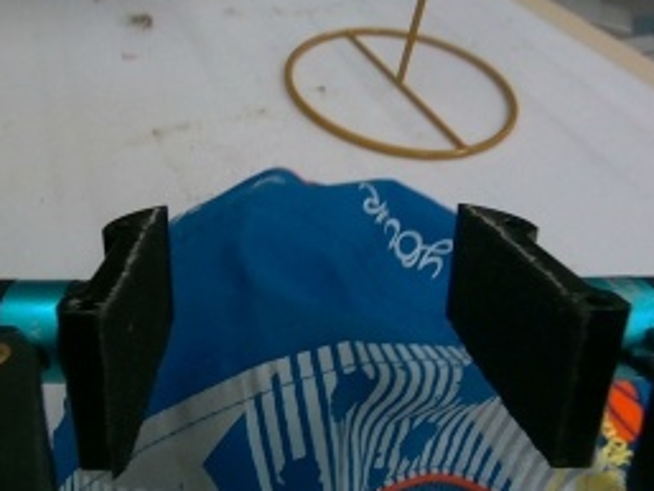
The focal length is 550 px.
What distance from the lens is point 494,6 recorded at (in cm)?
51.0

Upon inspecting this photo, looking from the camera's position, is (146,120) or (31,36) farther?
(31,36)

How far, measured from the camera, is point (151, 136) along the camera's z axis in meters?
0.309

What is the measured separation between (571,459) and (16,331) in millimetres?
75

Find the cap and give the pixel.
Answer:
[301, 304]

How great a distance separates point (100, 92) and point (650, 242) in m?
0.325

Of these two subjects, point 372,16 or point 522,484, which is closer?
point 522,484

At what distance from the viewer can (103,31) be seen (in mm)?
385

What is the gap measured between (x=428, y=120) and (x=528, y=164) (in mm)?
65

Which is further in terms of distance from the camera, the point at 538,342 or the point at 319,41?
the point at 319,41

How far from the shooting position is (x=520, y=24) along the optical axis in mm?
489

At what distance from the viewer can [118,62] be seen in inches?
14.13

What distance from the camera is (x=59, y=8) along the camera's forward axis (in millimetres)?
400

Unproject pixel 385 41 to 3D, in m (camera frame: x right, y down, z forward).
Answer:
(0.044, -0.158, 0.431)

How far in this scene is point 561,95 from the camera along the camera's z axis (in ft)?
1.348

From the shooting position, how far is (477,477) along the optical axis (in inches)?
5.47

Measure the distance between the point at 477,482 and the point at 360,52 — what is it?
1.119ft

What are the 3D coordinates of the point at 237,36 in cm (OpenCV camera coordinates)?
(-6.7, -15.7, 40.6)
